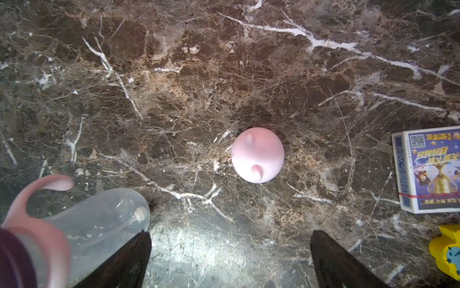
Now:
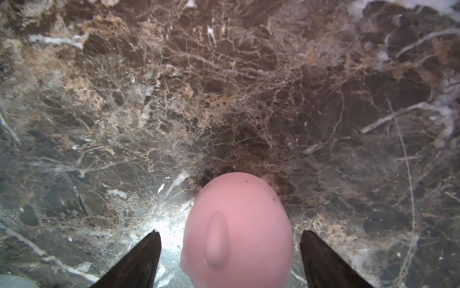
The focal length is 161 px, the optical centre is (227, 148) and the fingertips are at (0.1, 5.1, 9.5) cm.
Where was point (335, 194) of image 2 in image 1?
[307, 138]
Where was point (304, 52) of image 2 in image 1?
[286, 69]
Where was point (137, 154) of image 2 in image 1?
[203, 122]
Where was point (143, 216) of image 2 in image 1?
[205, 155]
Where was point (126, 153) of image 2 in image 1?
[198, 122]
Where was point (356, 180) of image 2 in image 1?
[318, 130]
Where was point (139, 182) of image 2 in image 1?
[204, 137]
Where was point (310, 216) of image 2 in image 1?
[295, 150]
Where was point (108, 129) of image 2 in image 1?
[189, 110]
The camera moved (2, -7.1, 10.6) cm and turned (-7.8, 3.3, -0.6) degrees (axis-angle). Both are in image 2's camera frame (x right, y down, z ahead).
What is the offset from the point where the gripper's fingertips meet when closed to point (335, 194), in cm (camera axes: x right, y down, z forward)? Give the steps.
Same point in image 1: (307, 138)
Lens distortion: small
With the camera's turn undone = (307, 138) rotated by (7.8, -3.3, 0.6) degrees = (297, 117)
Disparity in y = 117 - 194 = -77 px
Pixels from centre = 117 - 148 = -31 px
Depth = (focal length * move down - pixels from centre * move ahead) / disparity = (161 * (-7.1) - (-31) * 10.6) / (-77) = (-1143.1 - (-328.6)) / (-77) = -814.5 / (-77) = 10.6 cm
Right of the camera ≈ 7.1 cm
Down from the camera ≈ 2.8 cm
From the fingertips = (right, down, depth) - fingertips = (7.1, 2.8, 10.6) - (0.1, 5.1, 9.5) = (7.0, -2.3, 1.1) cm
Between the fingers? no
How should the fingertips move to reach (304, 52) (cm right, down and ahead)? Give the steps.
Same point in image 1: (286, 69)
Lens distortion: small
With the camera's turn undone = (286, 69) rotated by (7.8, -3.3, 0.6) degrees = (281, 42)
Disparity in x = 281 - 304 = -23 px
Pixels from centre = 281 - 227 = 54 px
Depth = (focal length * move right - pixels from centre * move ahead) / disparity = (161 * 2 - 54 * 10.6) / (-23) = (322 - 572.4) / (-23) = -250.4 / (-23) = 10.9 cm
Right of the camera ≈ 5.2 cm
Down from the camera ≈ -6.0 cm
From the fingertips = (right, down, depth) - fingertips = (5.2, -6.0, 10.9) - (0.1, 5.1, 9.5) = (5.1, -11.1, 1.4) cm
Between the fingers? no
